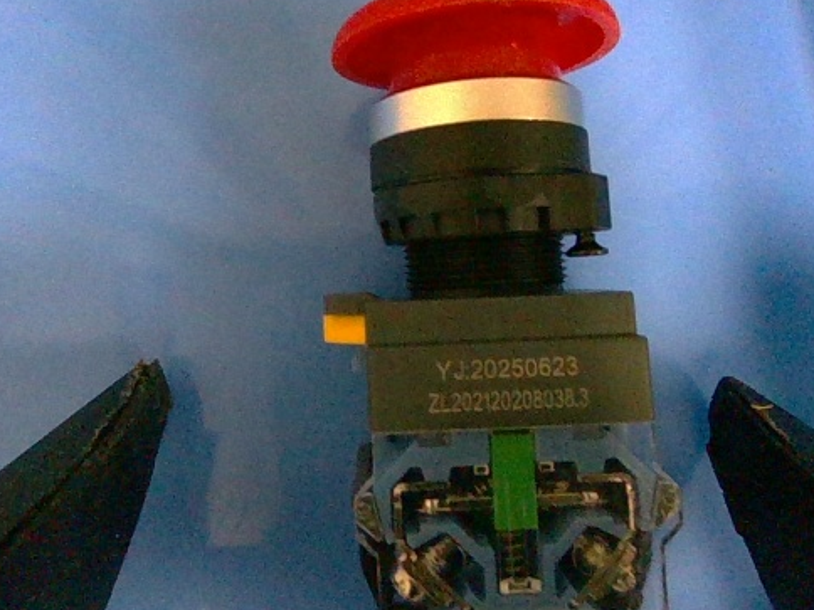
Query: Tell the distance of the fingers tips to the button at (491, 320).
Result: 2.8 centimetres.
